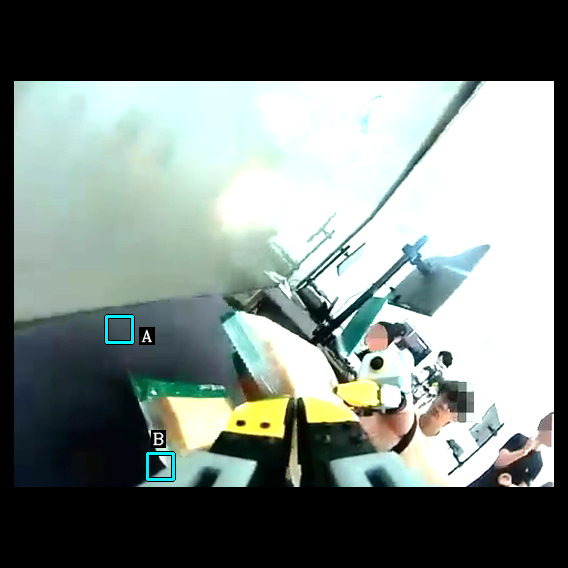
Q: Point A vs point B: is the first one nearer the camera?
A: No.
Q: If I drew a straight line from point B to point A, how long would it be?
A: 20.2 centimeters.
